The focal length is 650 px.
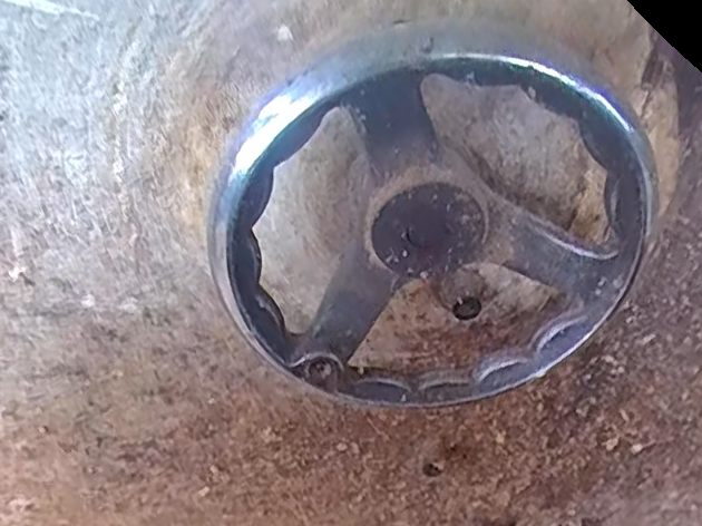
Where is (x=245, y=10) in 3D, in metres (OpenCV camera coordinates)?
(-0.039, -0.092, 0.237)

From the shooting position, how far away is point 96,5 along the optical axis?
21.8 centimetres

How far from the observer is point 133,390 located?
359 millimetres

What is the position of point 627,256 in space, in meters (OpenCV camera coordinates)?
(0.104, -0.002, 0.245)

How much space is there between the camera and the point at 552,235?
0.252 meters

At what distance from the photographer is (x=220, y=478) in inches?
15.83

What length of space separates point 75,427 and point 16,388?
40mm

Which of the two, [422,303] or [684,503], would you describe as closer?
[422,303]

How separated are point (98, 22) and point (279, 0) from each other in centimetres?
6.5

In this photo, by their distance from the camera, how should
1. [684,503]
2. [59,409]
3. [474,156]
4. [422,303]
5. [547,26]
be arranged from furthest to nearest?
[684,503], [59,409], [422,303], [474,156], [547,26]

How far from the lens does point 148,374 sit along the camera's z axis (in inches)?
13.85

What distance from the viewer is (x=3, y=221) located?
0.293 metres

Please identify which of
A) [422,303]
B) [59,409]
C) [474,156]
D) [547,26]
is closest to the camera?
[547,26]

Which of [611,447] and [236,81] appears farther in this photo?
[611,447]

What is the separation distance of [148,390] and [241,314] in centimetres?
13.5

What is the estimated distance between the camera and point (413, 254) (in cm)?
26.5

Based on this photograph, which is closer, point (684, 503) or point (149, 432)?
point (149, 432)

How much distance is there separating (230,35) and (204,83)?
0.076ft

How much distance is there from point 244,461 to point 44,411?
11.8 centimetres

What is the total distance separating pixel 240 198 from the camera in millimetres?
223

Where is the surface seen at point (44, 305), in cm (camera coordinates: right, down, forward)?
(-15.3, 2.1, 32.4)

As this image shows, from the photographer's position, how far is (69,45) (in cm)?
23.8

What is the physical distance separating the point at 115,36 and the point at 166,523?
31.4 centimetres
